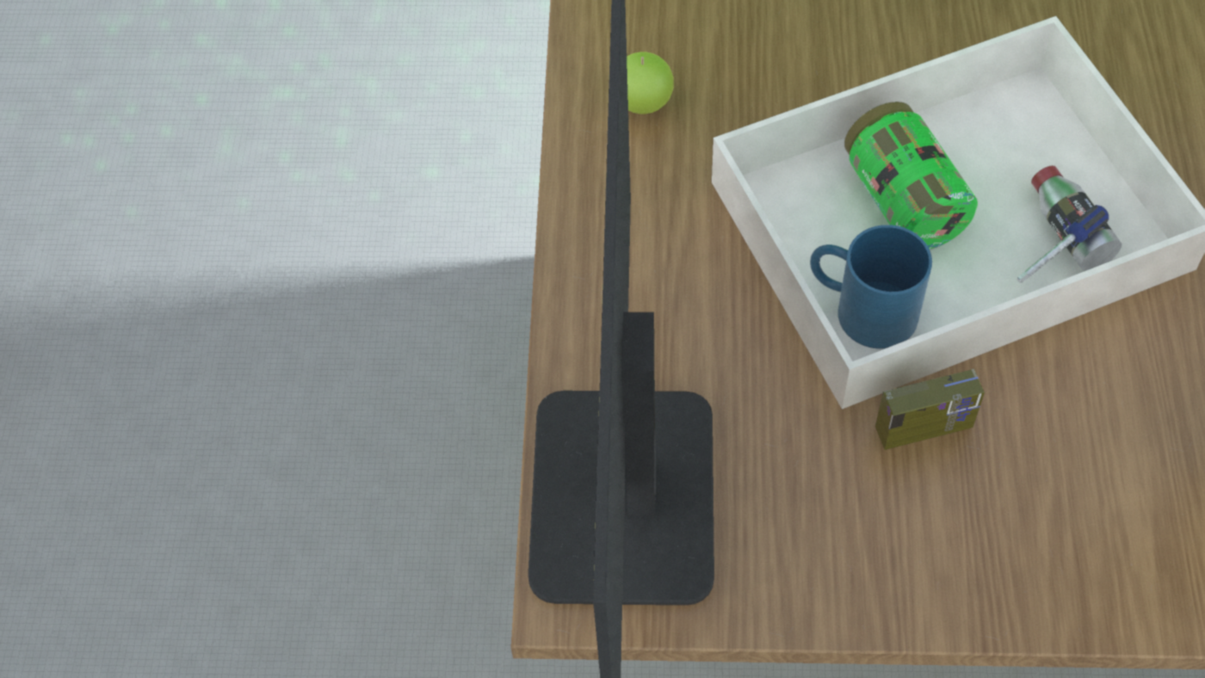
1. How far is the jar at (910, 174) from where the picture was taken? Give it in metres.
1.63 meters
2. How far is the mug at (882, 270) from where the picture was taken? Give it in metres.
1.64 meters
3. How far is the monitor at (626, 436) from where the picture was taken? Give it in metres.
1.39 meters
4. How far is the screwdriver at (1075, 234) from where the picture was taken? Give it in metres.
1.62 meters
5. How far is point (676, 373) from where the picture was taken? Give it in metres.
1.62 meters
